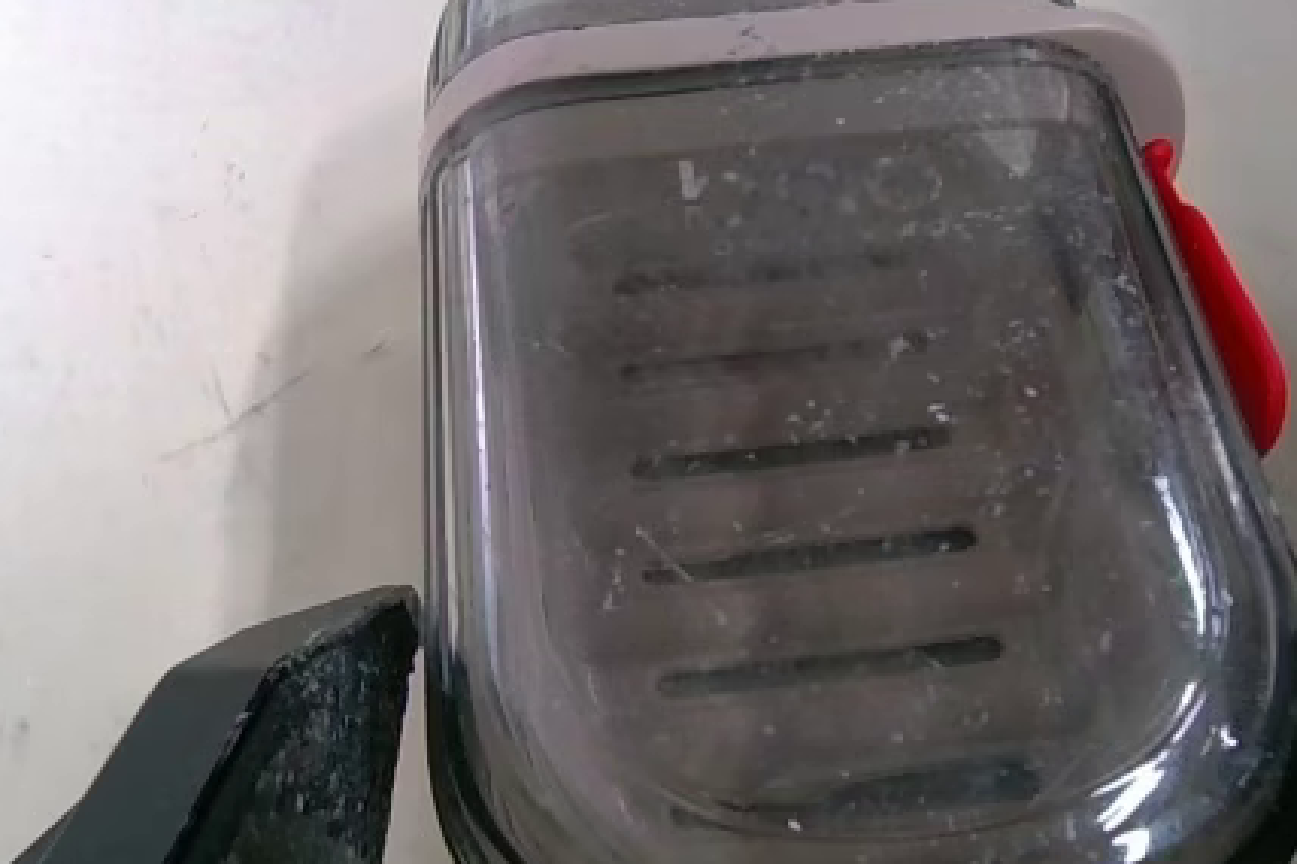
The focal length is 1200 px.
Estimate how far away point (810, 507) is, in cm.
8.9
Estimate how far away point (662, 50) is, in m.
0.105
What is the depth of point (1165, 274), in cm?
9.9
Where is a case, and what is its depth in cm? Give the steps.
Pixel: (850, 592)
Opposite edges: (427, 474), (1257, 467)
Size in the image = √((1257 - 427)² + (474 - 467)²) = 830 px
True size ≈ 6.5 cm
Distance from the camera = focal length · true size / size in the image = 1200 · 6.5 / 830 = 9.4 cm
